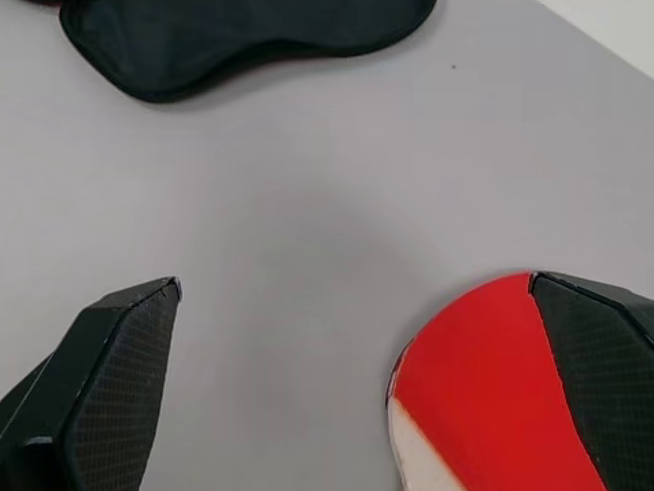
Prompt: depth of the spot at pixel <270, 43>
(A) 31.8 cm (B) 15.3 cm
Response: A

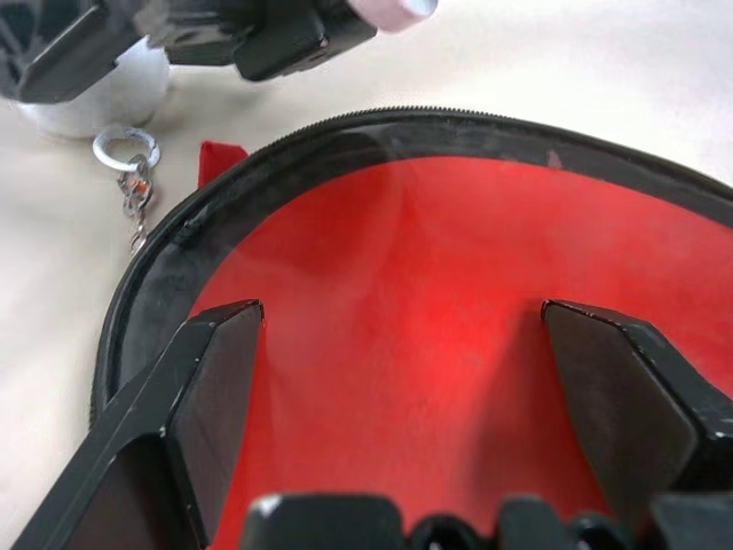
Prompt: depth of the spot at pixel <675, 298>
(A) 2.5 cm (B) 11.2 cm (C) 5.3 cm (D) 23.7 cm
Response: B

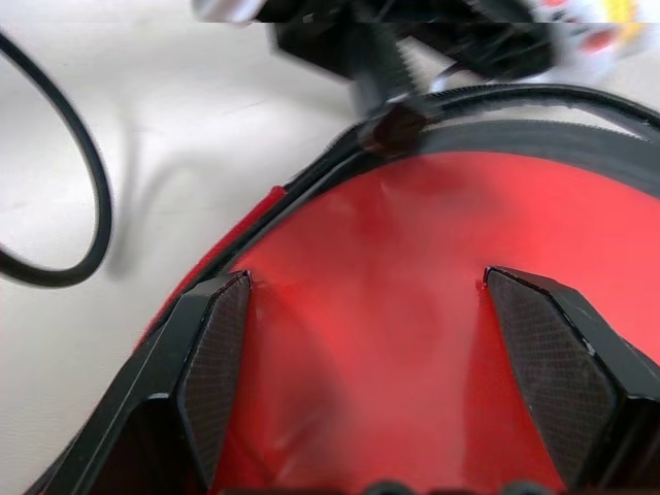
Prompt: depth of the spot at pixel <480, 292>
(A) 10.4 cm (B) 2.3 cm (C) 1.1 cm (D) 4.9 cm
Response: A

